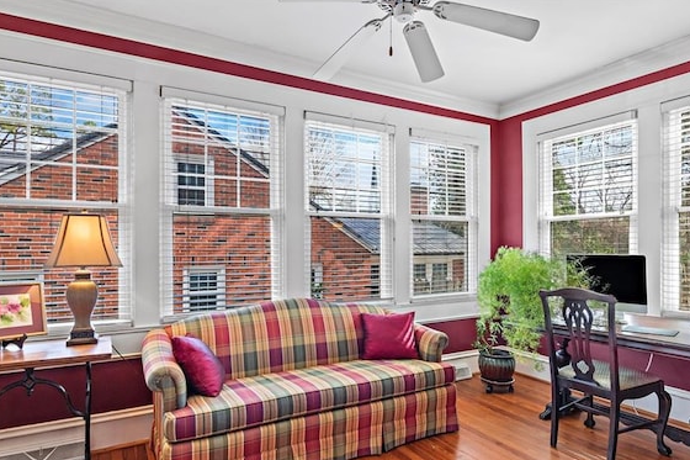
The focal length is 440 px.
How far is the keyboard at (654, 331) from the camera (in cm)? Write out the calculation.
Endpoints: (621, 328), (678, 333)
Physical span ~ 37.9 cm
Span in pixels = sqrt((678 - 621)**2 + (333 - 328)**2) = 57 px
Depth = focal length * physical span / span in pixels = 440 * 37.9 / 57 = 292.6 cm
